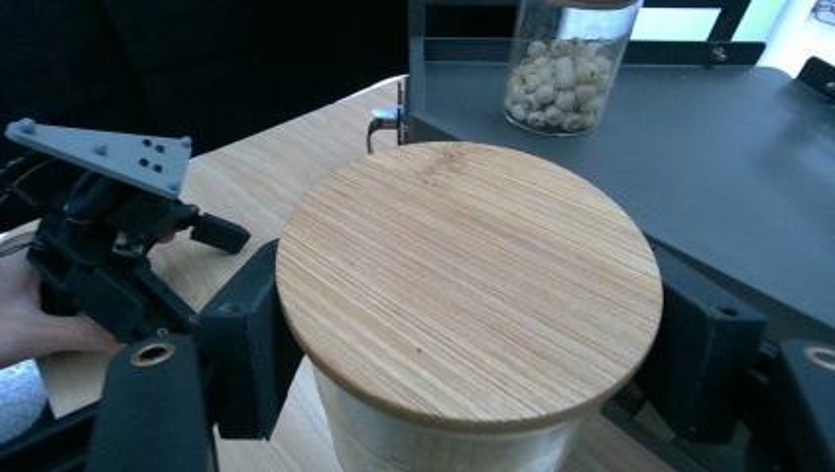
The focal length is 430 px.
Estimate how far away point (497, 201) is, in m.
0.085
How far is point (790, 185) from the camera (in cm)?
21.7
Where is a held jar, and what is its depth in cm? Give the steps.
Location: (463, 295)
Endpoints: (282, 306), (660, 306)
Size in pixels = 660 - 282 = 378 px
True size ≈ 6.0 cm
Depth = focal length · true size / size in pixels = 430 · 6.0 / 378 = 6.8 cm
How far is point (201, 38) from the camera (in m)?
1.007
